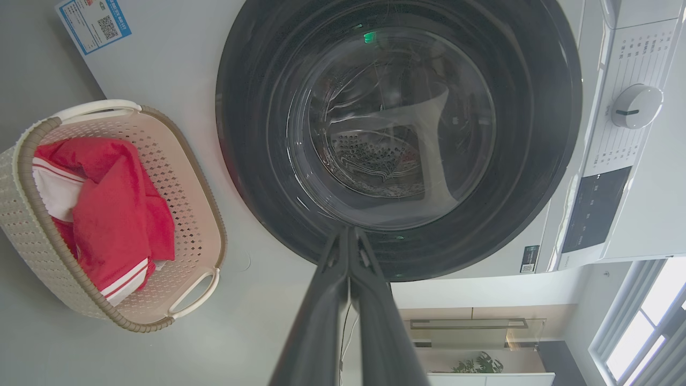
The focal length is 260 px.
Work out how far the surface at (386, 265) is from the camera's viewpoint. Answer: 0.436m.
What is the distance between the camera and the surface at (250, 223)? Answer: 0.483m.
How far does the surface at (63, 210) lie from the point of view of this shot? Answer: 0.266m.
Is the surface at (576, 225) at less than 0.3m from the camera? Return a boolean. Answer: False
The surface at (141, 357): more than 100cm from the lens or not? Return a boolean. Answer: False
